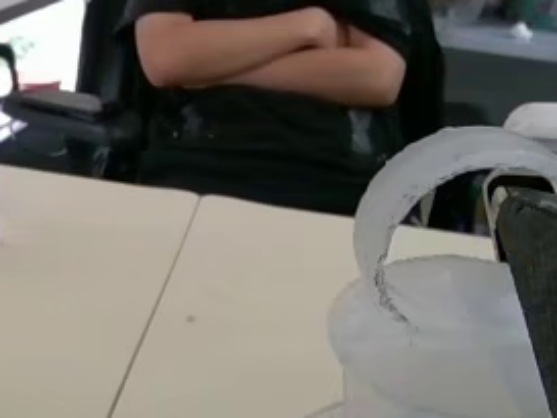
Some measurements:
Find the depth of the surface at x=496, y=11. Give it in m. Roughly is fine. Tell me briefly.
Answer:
The range from the camera to the surface at x=496, y=11 is 1.52 meters.
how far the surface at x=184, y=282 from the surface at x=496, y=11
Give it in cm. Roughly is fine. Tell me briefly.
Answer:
From the surface at x=184, y=282 to the surface at x=496, y=11 it is 114 centimeters.
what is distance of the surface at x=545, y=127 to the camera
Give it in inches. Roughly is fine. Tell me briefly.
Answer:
In this image, the depth of the surface at x=545, y=127 is roughly 8 inches.
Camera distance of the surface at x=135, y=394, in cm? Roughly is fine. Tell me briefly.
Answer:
The range from the camera to the surface at x=135, y=394 is 45 centimeters.
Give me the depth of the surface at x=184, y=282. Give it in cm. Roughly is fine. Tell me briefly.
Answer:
The surface at x=184, y=282 sits 56 centimeters from the camera.
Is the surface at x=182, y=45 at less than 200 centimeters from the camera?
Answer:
yep
